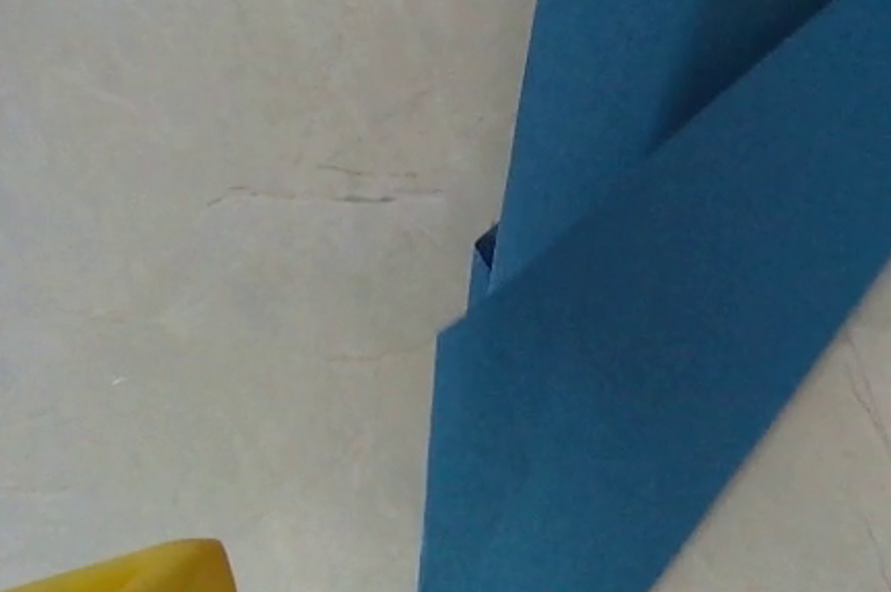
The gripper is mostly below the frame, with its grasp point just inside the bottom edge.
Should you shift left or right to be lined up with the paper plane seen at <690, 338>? right
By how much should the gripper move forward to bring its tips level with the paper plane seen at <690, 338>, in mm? 32 mm
